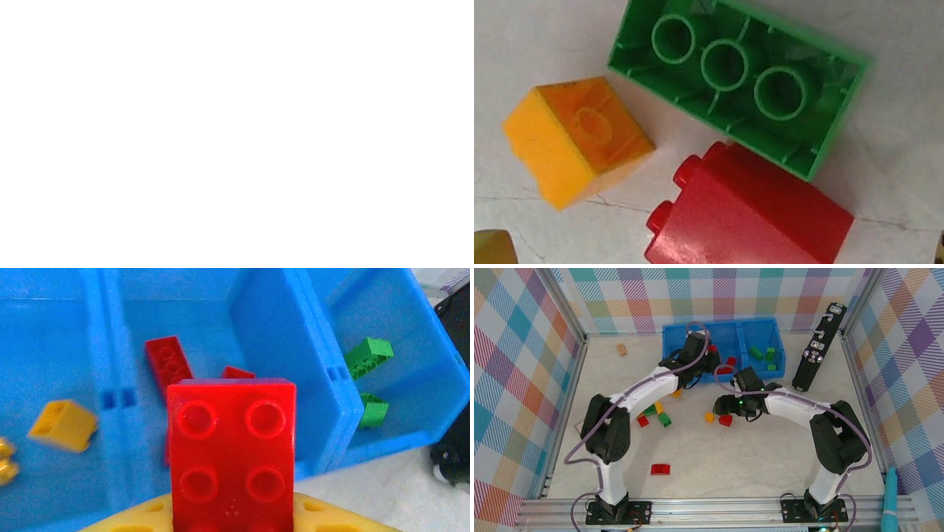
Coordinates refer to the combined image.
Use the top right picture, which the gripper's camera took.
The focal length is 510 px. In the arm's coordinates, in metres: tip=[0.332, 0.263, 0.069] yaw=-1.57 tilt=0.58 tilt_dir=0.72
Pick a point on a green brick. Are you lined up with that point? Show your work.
Green brick: pixel (740, 68)
Going straight down, the gripper lands at: (770, 212)
Offset right in the image ≈ -0.013 m
Offset up in the image ≈ 0.033 m
Image right, in the arm's axes = (cos(yaw), sin(yaw)) = (cos(-1.57), sin(-1.57)) = (0.001, -1.000)
Image up, in the arm's axes = (-sin(yaw), cos(yaw)) = (1.000, 0.001)
Move = offset right · image right + offset up · image up = -0.013 · (0.001, -1.000) + 0.033 · (1.000, 0.001) = (0.033, 0.013) m
New position = tip + move = (0.332, 0.263) + (0.033, 0.013) = (0.365, 0.276) m
Distance to move = √(0.033² + 0.013²) = 0.035 m
Lined up (within 0.02 m)? 0.035 ≥ 0.02, so no
